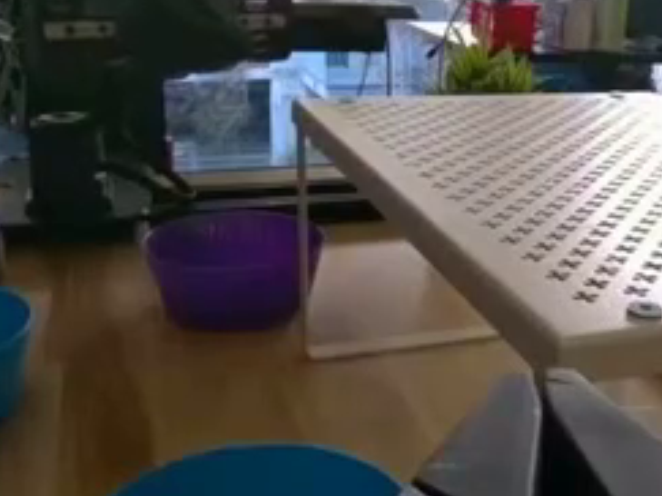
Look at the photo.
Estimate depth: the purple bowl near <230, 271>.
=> 533 mm
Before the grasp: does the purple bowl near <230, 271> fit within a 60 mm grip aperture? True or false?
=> false
